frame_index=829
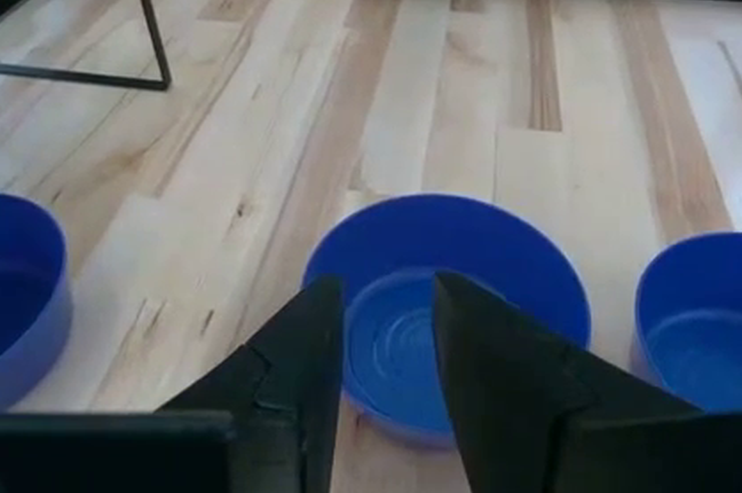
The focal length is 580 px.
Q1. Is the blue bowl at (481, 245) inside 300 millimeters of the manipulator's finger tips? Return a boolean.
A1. True

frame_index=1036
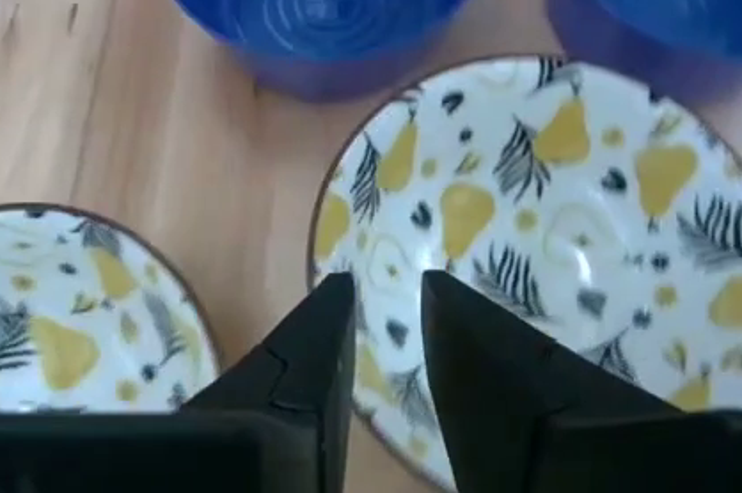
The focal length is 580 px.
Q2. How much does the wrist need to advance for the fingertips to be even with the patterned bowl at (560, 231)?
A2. 81 millimeters.

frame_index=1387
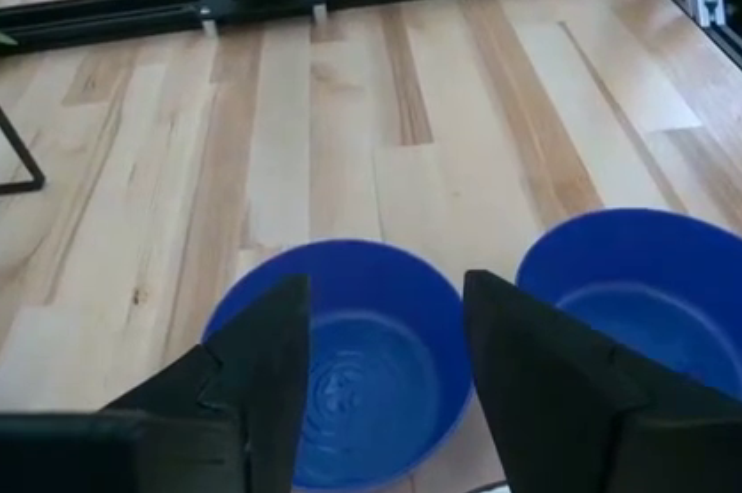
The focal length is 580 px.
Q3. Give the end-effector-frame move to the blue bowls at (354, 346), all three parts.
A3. 3 millimeters to the left, then 117 millimeters down, then 157 millimeters forward.

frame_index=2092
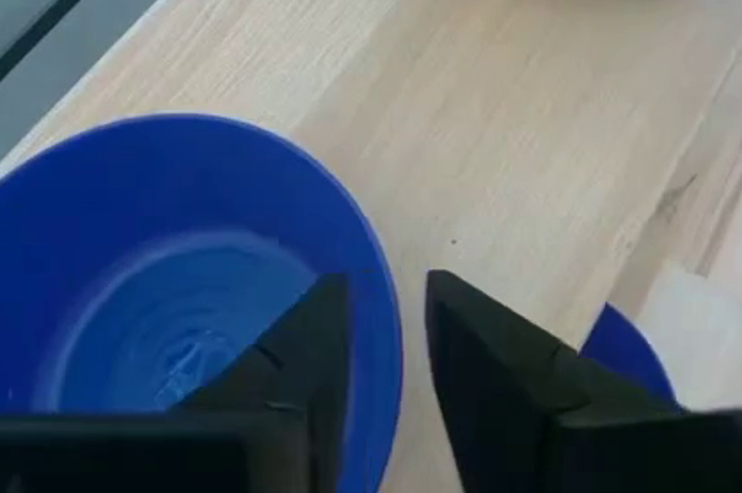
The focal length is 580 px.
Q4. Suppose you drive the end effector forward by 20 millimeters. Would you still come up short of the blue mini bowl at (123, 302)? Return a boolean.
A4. True

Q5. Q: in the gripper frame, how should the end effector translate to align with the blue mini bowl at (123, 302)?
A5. 71 millimeters to the left, then 27 millimeters down.

